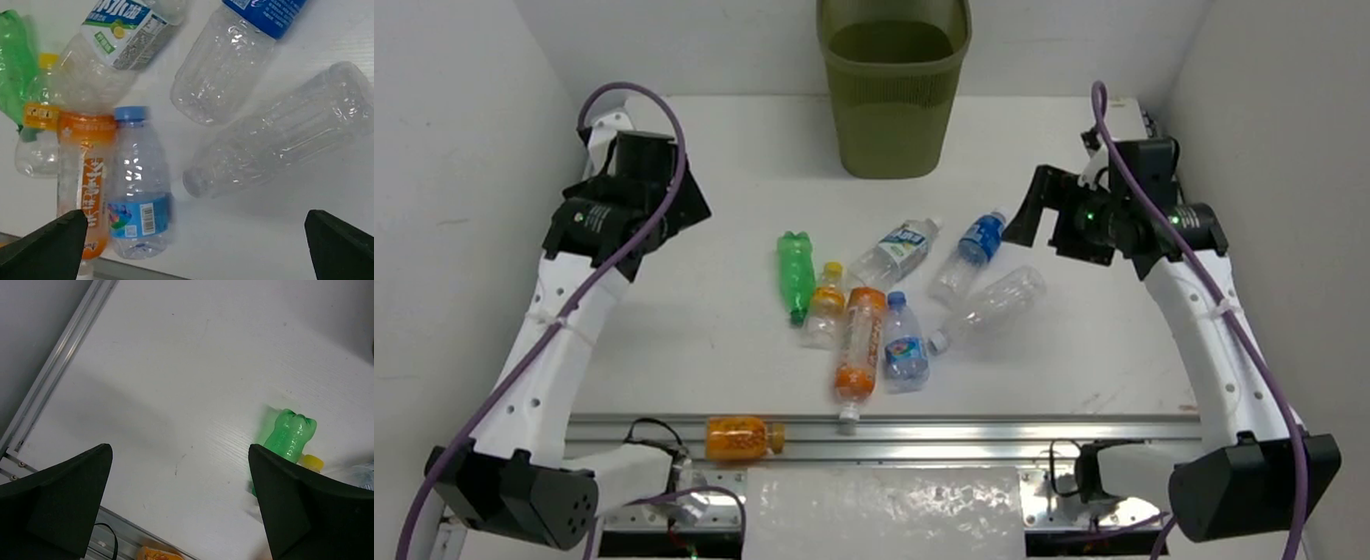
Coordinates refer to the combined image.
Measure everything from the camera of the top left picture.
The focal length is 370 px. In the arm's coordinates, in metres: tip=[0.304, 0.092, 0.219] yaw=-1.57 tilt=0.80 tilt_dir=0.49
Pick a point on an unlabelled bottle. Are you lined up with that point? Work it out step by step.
Unlabelled bottle: at (289, 129)
Spot straight below the gripper: (300, 151)
Offset right in the picture ≈ -0.012 m
Offset up in the picture ≈ 0.019 m
Picture right, in the arm's axes = (cos(yaw), sin(yaw)) = (cos(-1.57), sin(-1.57)) = (0.001, -1.000)
Picture up, in the arm's axes = (-sin(yaw), cos(yaw)) = (1.000, 0.001)
Move = offset right × picture right + offset up × picture up = -0.012 × (0.001, -1.000) + 0.019 × (1.000, 0.001) = (0.019, 0.012) m
Goal = tip + move = (0.304, 0.092) + (0.019, 0.012) = (0.323, 0.104) m
Distance to move = √(0.019² + 0.012²) = 0.022 m
Lined up (within 0.02 m)? 0.022 ≥ 0.02, so no
